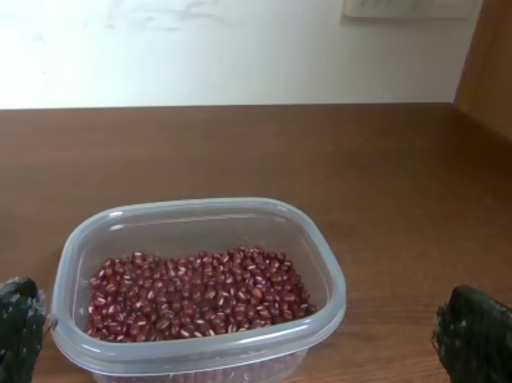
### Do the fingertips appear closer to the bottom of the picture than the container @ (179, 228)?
Yes.

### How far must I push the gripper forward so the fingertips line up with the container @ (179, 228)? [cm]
It's 17 cm.

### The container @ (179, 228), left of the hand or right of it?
Left, that's it.

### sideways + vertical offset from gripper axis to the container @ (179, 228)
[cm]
Shift 5 cm to the left and 10 cm down.

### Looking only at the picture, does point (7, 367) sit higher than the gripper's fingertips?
No.

